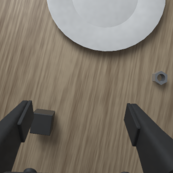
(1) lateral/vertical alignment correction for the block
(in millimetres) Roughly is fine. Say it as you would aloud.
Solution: Sixty-nine millimetres left, one hundred forty-one millimetres down
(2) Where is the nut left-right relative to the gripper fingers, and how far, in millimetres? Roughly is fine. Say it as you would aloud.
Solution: One hundred seventy-seven millimetres right
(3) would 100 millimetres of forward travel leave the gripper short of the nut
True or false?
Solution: True
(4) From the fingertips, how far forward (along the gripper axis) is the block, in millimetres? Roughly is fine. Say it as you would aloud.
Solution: One hundred twenty-two millimetres
